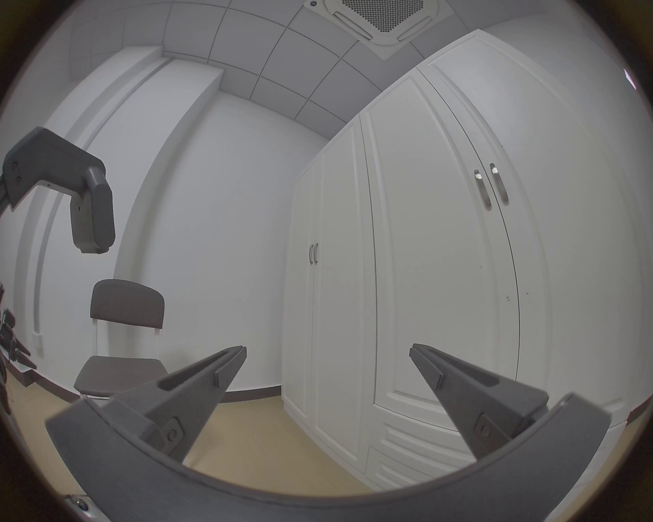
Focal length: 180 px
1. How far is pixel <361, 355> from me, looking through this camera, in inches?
Approx. 22.4 in.
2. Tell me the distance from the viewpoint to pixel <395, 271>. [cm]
Approx. 52.2 cm.
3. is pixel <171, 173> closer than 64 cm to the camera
No.
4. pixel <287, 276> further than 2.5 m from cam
No.
